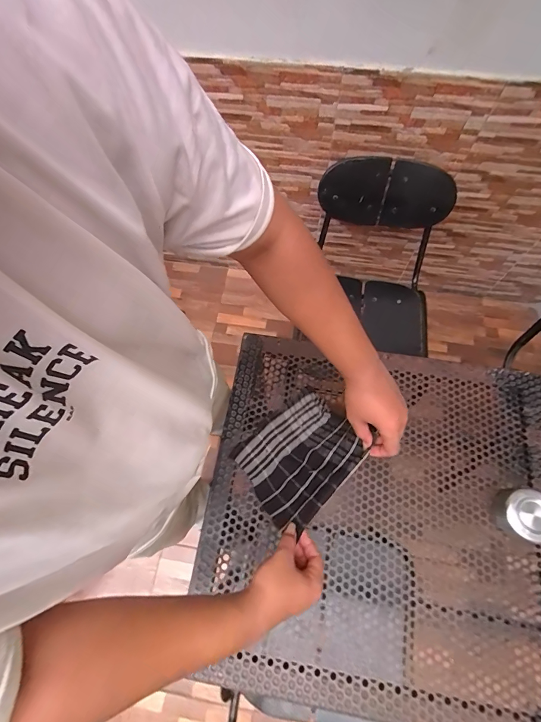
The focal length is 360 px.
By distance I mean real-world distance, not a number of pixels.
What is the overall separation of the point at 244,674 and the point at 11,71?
2.406 feet

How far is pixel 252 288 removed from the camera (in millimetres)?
1619

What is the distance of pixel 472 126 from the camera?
0.947m

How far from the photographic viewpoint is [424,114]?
3.115 feet

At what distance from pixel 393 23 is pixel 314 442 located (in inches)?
41.14

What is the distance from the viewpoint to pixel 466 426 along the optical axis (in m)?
0.698

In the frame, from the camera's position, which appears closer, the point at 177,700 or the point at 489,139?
the point at 489,139

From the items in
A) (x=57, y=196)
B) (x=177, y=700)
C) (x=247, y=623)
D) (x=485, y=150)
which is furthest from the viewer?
(x=177, y=700)

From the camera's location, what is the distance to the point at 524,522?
23.23 inches

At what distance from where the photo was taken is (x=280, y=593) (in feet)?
1.390

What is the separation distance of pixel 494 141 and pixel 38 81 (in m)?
1.193

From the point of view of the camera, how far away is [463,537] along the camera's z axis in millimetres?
629

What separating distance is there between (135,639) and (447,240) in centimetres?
144.3

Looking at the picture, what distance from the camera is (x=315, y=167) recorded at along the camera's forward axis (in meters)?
1.127

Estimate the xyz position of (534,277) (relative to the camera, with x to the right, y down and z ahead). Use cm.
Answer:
(106.0, -33.5, 142.7)

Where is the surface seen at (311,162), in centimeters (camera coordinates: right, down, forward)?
(13.2, -63.7, 111.7)

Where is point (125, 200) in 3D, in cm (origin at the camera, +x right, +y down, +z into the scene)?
(-9.3, -10.3, 22.2)

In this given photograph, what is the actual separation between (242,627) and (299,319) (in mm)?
344

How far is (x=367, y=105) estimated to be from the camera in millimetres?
939

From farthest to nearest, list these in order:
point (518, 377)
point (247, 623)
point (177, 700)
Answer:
point (177, 700) → point (518, 377) → point (247, 623)

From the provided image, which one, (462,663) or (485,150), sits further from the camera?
(485,150)

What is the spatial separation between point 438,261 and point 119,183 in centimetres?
146.3

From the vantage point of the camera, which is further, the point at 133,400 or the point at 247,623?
the point at 247,623
